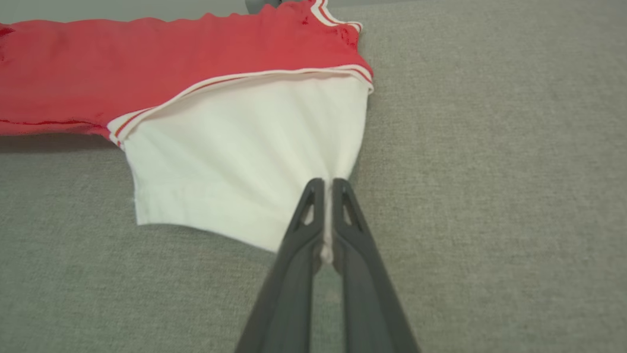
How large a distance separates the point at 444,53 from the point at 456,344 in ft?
0.612

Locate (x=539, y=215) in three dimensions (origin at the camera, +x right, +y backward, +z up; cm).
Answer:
(11.4, -13.8, -2.0)

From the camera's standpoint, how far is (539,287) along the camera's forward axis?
0.124 m

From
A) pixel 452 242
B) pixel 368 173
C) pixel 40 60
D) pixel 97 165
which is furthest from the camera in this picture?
pixel 40 60

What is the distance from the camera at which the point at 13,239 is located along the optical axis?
180mm

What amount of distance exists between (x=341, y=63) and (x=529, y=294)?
16.5cm

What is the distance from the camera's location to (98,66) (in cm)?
22.5

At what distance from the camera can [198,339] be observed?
5.36 inches

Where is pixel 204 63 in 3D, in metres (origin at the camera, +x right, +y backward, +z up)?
(-0.078, -0.210, 0.081)

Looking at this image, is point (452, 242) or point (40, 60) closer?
point (452, 242)

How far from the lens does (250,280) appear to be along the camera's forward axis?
14.4 centimetres

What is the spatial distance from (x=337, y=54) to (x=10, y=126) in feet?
0.748

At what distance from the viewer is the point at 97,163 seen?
0.199m

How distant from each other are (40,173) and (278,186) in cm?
18.0

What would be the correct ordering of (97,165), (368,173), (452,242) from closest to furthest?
1. (452,242)
2. (368,173)
3. (97,165)

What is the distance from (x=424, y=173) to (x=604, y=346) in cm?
10.7

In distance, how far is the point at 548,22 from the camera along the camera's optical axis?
0.686ft

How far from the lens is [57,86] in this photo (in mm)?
217

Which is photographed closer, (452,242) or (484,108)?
(452,242)

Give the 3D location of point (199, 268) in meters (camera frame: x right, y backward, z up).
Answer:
(-0.058, -0.151, -0.047)

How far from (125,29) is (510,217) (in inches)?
12.30

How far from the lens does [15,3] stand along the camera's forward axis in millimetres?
581

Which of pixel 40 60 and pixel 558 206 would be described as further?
pixel 40 60
